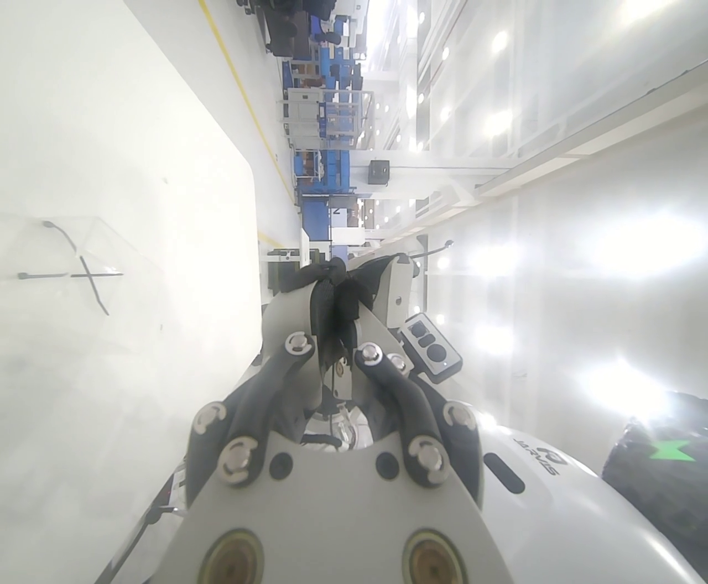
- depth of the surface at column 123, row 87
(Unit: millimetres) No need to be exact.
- 262 millimeters
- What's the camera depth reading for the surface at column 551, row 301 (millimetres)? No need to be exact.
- 3107 millimeters
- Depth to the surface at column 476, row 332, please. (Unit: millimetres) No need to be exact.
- 4524 millimeters
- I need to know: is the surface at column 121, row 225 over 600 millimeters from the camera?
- no
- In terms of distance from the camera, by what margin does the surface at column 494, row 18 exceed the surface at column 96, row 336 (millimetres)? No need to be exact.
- 3572 millimeters
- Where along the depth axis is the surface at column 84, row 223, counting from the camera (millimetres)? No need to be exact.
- 221 millimeters
